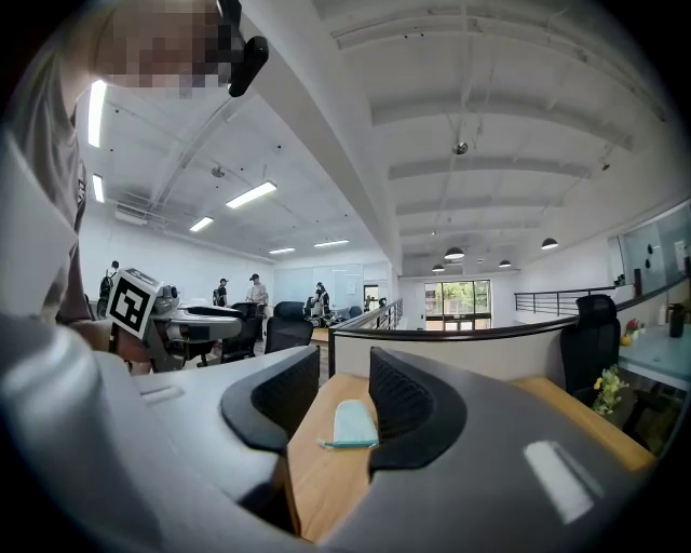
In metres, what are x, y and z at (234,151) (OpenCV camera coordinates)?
(-2.017, -2.195, 2.251)

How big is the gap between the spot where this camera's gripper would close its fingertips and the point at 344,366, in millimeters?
978

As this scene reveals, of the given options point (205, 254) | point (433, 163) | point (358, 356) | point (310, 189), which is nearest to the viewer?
point (358, 356)

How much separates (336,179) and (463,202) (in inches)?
178.55

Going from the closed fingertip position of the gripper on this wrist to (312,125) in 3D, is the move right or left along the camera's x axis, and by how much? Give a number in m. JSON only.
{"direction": "left", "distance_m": 0.178}

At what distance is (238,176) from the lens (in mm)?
2801

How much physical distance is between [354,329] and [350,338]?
0.344 ft

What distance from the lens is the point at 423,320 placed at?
6290mm

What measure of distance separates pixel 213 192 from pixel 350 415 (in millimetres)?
5091

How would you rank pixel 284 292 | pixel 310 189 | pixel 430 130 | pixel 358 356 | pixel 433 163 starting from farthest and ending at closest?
pixel 284 292
pixel 310 189
pixel 433 163
pixel 430 130
pixel 358 356

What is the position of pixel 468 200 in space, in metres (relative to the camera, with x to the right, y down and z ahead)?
(3.542, -2.041, 3.815)

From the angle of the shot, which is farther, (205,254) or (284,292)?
(284,292)

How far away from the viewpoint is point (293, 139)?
2262mm

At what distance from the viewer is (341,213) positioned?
4.966 metres

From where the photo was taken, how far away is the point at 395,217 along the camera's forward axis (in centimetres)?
477.8

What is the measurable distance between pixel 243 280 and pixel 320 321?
5.116 meters

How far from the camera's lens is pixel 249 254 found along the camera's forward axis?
19.011ft

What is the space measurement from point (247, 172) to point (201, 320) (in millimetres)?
3944

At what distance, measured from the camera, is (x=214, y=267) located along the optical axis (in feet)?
15.788

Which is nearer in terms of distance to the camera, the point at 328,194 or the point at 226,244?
the point at 328,194

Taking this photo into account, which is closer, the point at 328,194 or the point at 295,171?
the point at 295,171

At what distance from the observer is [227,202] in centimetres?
252.8

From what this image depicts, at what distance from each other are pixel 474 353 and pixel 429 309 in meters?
6.463

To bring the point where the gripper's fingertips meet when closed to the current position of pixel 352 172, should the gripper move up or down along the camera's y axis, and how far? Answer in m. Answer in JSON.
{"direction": "up", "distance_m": 0.833}

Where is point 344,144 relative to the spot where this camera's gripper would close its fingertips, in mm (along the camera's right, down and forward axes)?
(8, -951, 874)

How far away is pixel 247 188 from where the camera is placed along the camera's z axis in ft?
11.163

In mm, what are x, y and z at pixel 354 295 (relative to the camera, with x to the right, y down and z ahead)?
(359, 878, 5873)
